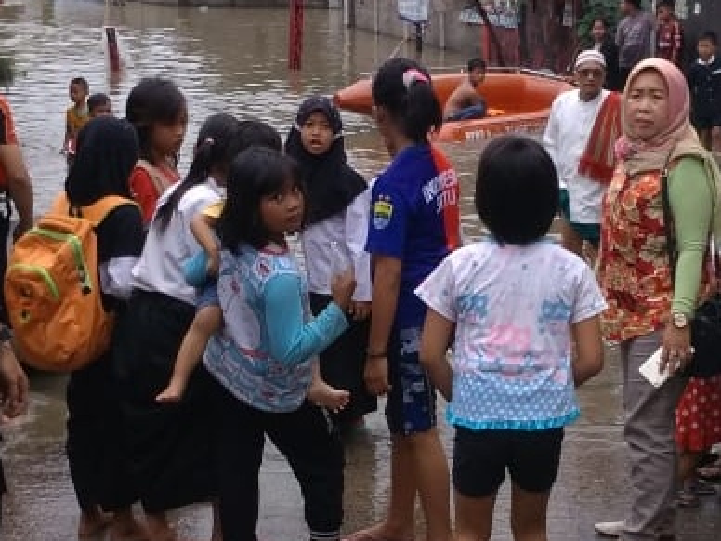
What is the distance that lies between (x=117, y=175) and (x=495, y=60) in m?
20.7

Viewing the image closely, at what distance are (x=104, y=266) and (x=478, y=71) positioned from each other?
37.9 feet

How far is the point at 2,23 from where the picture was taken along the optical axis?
3852 centimetres

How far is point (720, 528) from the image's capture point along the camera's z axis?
4732 mm

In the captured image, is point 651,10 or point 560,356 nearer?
point 560,356

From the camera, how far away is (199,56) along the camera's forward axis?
28.4 meters

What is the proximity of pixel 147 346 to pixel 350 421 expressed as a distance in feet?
5.49

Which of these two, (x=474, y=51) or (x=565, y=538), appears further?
(x=474, y=51)

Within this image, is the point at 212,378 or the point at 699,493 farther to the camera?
the point at 699,493

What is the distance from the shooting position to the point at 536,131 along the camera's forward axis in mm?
15136

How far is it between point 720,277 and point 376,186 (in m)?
1.31

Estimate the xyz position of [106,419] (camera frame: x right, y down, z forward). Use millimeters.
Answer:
(-848, 498, 4675)

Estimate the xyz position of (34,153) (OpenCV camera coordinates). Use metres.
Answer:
(-3.52, -1.27, 15.11)

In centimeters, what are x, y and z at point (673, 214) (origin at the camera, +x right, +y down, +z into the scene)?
(98, -17, 425)

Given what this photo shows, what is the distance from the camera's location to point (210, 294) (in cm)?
415

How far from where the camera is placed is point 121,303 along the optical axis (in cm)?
453

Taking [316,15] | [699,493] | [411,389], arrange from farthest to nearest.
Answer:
1. [316,15]
2. [699,493]
3. [411,389]

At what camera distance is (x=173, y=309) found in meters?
4.33

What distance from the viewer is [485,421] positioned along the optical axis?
133 inches

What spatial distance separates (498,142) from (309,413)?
114 centimetres

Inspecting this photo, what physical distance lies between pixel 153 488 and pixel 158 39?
96.8ft

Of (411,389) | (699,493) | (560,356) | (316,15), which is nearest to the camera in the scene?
(560,356)

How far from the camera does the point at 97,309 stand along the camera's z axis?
437 cm
